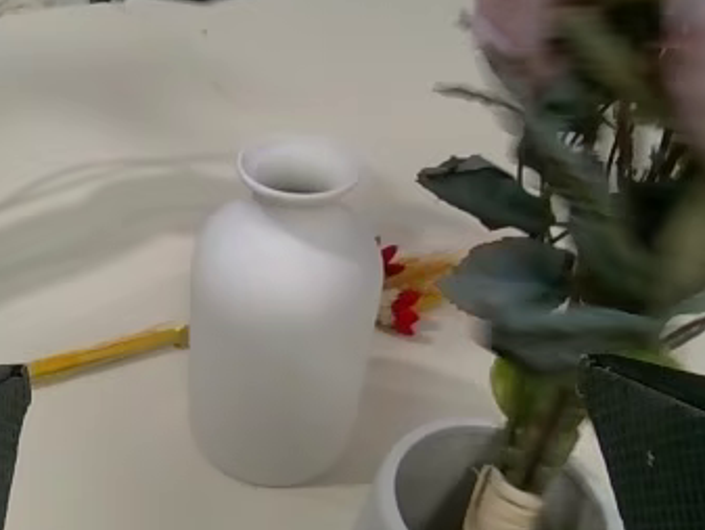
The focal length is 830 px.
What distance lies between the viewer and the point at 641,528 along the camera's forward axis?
0.302 feet

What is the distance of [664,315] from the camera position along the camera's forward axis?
159 millimetres

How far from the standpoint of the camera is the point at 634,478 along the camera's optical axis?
3.72 inches

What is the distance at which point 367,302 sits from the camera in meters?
0.31

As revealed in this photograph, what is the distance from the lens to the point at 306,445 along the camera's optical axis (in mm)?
332

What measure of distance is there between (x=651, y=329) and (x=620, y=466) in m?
0.07

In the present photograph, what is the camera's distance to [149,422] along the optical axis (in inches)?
14.16

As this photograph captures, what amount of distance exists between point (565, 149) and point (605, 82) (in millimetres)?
13

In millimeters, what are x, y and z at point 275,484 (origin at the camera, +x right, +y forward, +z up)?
(-33, 342, -92)

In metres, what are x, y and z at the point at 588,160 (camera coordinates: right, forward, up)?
(0.041, 0.156, 0.019)

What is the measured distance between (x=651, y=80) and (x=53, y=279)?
0.35 meters

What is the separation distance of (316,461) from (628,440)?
0.26 m

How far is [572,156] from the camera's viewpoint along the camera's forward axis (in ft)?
0.51

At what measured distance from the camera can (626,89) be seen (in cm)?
14.8

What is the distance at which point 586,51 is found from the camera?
15.0 cm

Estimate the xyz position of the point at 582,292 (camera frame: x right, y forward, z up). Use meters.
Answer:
(0.044, 0.167, -0.005)

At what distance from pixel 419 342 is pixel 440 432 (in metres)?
0.22
